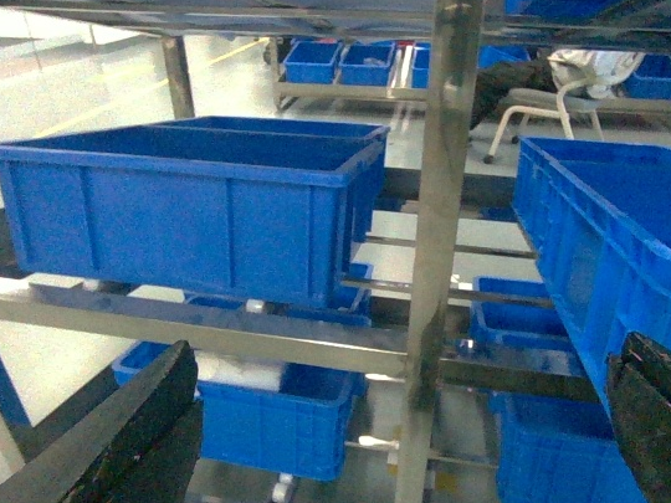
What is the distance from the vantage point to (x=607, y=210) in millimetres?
465

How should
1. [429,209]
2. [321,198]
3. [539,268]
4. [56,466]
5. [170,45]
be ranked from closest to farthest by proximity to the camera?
[56,466] → [429,209] → [321,198] → [539,268] → [170,45]

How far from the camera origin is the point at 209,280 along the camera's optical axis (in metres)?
0.639

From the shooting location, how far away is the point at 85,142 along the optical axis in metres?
0.796

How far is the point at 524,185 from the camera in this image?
968 mm

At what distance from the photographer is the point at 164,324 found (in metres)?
0.614

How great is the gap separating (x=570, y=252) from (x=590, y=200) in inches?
3.34

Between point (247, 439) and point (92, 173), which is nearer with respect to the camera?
point (92, 173)

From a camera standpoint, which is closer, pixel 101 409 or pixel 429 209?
pixel 101 409

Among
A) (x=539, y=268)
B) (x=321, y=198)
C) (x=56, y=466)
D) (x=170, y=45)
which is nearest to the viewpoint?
(x=56, y=466)

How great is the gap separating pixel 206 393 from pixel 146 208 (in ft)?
1.243

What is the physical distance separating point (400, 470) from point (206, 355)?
0.387 meters

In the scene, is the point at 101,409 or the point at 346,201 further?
the point at 346,201

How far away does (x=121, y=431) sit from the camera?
76 millimetres

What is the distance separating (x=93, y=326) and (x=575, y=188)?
61.8cm

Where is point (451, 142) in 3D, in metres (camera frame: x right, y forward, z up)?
(0.100, 0.426, 0.094)

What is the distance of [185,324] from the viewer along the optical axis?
0.607 metres

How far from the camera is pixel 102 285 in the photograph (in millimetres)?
681

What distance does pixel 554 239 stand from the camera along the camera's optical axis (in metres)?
0.662

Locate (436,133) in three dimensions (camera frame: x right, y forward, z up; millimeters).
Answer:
(87, 426, 101)

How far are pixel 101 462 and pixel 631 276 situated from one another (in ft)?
1.453

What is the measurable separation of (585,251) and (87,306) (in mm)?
596

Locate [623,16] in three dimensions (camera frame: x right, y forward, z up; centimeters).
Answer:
(34.5, 57.8, 28.3)
